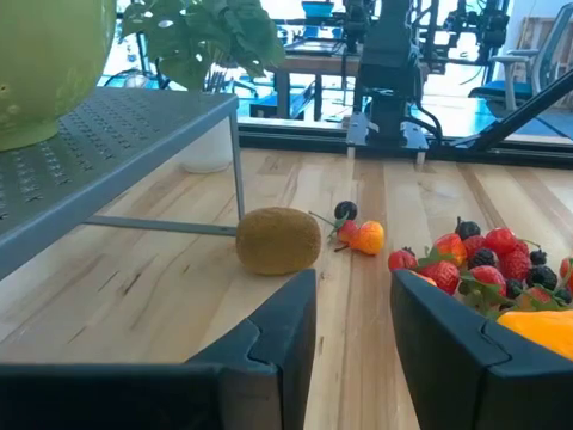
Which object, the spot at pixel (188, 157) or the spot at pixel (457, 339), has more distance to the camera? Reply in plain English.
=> That's the spot at pixel (188, 157).
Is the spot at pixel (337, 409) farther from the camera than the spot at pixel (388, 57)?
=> No.
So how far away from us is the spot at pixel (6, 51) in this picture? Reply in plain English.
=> 16.9 cm or so.
